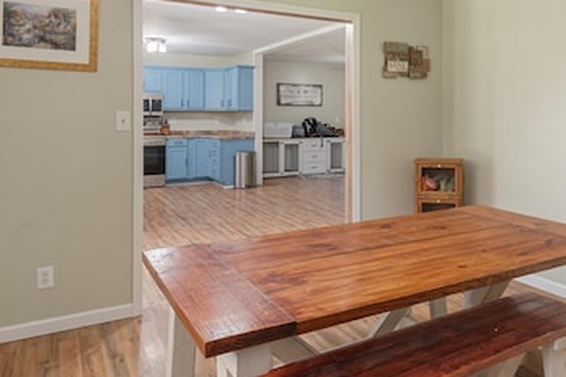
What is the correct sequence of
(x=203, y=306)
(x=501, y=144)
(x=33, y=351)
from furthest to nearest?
1. (x=501, y=144)
2. (x=33, y=351)
3. (x=203, y=306)

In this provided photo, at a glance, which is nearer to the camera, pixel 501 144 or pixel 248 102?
pixel 501 144

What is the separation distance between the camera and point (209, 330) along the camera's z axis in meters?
1.18

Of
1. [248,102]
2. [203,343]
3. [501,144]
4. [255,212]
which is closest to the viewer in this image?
[203,343]

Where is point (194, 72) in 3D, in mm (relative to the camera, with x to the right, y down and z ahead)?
(-1451, -2022, 8619)

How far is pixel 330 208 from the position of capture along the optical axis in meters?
6.18

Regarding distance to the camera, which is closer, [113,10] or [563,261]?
[563,261]

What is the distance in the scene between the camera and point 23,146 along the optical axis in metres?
2.88

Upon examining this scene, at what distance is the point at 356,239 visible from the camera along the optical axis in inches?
74.6

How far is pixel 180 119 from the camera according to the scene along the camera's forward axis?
29.5ft

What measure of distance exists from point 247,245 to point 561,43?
2441mm

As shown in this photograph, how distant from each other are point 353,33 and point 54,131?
202 cm

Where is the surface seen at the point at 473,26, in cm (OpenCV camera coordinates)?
(149, -127, 350)

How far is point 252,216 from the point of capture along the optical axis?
5878 mm

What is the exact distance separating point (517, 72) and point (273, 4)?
178cm

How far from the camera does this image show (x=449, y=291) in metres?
1.37

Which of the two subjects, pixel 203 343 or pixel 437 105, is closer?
pixel 203 343

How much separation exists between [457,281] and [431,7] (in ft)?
9.87

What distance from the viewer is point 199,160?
28.2ft

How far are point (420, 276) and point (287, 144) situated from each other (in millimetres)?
7728

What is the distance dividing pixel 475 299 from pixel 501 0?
7.34ft

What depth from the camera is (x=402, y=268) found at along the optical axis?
152 cm

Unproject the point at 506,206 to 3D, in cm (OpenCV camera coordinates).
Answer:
(165, 14, 335)
